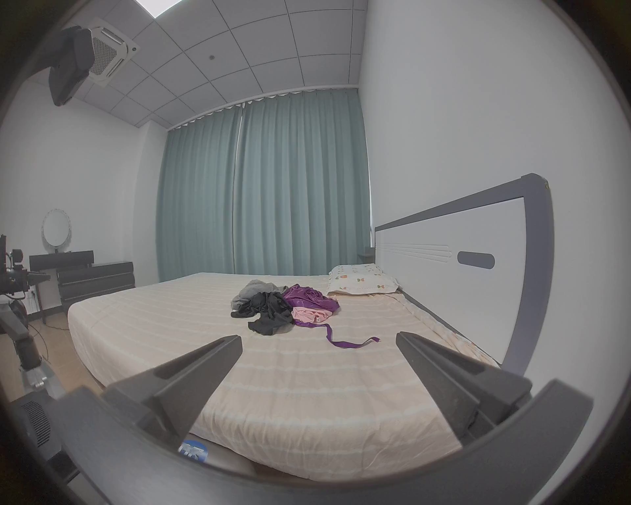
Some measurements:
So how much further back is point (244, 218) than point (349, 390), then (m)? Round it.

1.7 meters

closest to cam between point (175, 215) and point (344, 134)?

point (344, 134)

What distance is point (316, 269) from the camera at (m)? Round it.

2.0 meters

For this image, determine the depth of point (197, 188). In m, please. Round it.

2.1 meters

